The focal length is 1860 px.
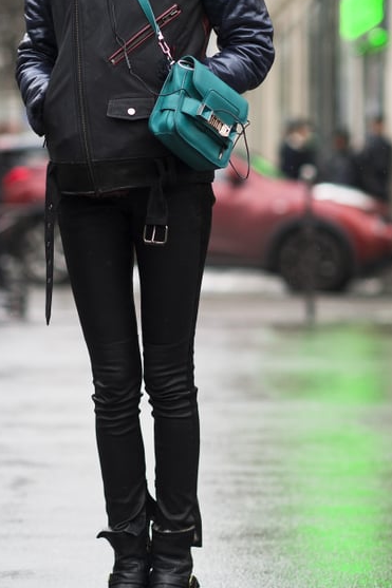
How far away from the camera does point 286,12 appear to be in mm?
42351

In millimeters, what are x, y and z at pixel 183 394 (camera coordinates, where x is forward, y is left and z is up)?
(4665, 32, -250)

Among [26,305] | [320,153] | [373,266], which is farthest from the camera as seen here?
[320,153]

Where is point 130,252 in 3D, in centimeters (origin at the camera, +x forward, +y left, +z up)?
(467, 16, 10)

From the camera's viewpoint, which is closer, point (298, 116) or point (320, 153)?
point (320, 153)

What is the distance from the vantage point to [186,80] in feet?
14.4

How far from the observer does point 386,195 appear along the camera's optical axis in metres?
24.4

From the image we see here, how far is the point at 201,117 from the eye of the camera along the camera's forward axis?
4362mm

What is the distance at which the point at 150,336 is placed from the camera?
4651mm

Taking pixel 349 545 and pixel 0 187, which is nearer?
pixel 349 545

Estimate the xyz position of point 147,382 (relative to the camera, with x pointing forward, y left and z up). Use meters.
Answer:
(4.68, 0.12, -0.22)

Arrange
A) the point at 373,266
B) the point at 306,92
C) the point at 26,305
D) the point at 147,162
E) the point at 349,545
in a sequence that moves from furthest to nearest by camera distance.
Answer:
the point at 306,92
the point at 373,266
the point at 26,305
the point at 349,545
the point at 147,162

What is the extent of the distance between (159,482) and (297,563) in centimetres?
82

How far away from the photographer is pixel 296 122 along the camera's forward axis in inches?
974

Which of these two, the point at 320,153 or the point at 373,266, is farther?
the point at 320,153

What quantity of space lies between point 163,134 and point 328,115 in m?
29.7

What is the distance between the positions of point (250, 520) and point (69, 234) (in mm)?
1695

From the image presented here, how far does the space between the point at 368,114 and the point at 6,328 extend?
641 inches

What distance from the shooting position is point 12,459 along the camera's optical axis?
7.34 meters

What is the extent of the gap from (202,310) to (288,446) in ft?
26.5

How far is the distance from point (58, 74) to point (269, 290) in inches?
563

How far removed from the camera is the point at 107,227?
4.60m

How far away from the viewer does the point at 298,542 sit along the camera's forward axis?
569 cm
